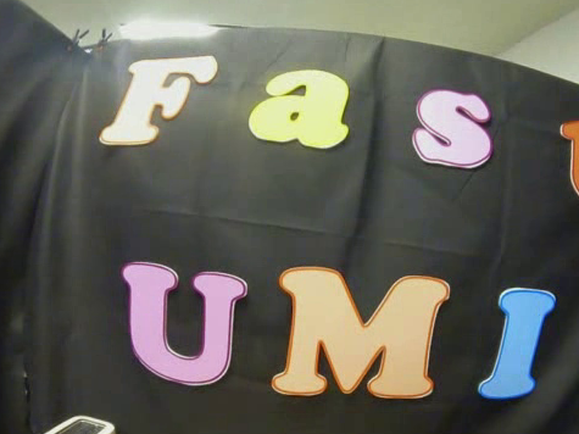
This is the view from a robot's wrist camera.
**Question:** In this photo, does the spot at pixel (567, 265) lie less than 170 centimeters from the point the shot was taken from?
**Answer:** Yes

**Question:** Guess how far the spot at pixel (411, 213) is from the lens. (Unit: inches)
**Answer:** 31.9

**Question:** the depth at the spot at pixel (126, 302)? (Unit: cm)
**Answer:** 85.9

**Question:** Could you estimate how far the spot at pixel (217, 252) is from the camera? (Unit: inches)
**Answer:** 33.6

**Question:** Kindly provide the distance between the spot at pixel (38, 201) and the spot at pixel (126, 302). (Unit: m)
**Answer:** 0.454

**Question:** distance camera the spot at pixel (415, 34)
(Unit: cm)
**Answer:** 256.0

